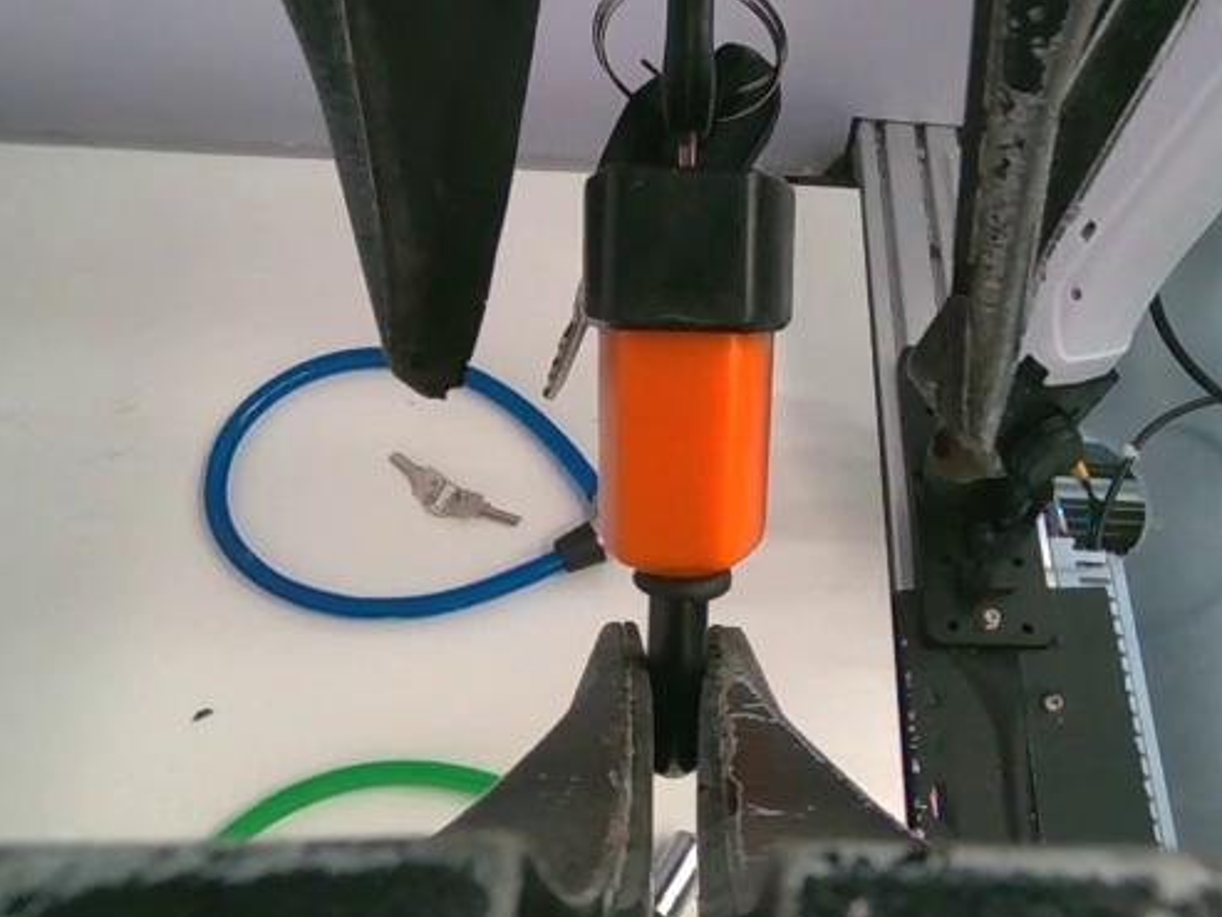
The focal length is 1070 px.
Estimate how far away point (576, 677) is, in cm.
55.4
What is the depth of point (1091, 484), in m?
0.62
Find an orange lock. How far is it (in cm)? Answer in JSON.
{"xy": [685, 377], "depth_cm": 11.1}
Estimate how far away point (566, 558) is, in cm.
57.2
